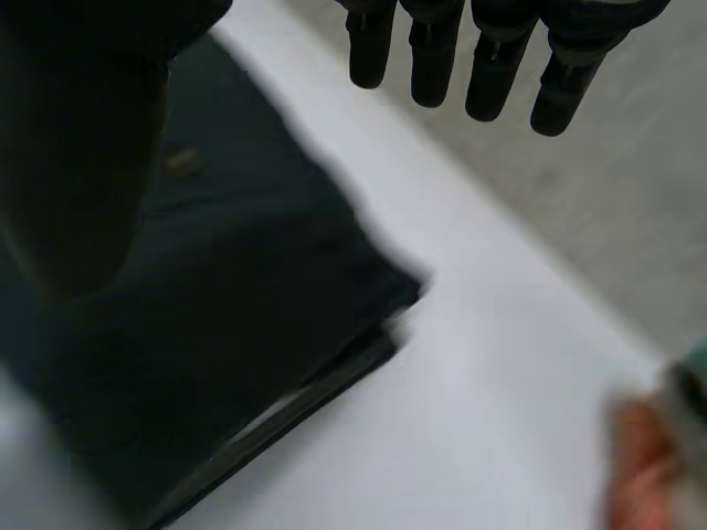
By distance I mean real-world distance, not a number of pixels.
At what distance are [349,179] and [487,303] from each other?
0.17m

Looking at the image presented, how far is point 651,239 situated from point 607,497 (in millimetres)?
373

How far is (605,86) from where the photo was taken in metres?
0.53

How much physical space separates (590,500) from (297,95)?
0.46 meters

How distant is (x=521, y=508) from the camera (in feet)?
0.81

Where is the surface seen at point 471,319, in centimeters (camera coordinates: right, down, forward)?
(10.1, 4.9, 36.4)

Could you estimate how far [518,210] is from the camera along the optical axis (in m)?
0.62

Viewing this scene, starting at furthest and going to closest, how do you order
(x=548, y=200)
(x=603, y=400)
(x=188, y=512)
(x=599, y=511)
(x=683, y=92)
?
(x=548, y=200) > (x=683, y=92) > (x=603, y=400) > (x=599, y=511) > (x=188, y=512)

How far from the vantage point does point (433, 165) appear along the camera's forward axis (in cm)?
62.4

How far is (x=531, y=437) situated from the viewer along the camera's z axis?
0.976 ft

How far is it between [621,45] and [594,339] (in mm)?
352

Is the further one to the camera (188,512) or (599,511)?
(599,511)

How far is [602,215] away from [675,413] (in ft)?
1.10

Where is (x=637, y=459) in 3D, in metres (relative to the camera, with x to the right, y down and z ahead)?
(0.195, 0.135, 0.292)

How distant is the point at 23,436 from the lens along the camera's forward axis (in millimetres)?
146

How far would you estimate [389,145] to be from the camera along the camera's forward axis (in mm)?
564

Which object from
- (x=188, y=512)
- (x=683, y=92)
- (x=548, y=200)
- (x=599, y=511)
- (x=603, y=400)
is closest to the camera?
(x=188, y=512)

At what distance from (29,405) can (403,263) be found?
268 millimetres

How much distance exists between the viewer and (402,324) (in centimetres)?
30.1

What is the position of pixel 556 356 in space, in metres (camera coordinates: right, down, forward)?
(0.198, 0.091, 0.416)

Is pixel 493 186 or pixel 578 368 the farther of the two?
pixel 493 186

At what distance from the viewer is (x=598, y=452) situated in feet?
1.10
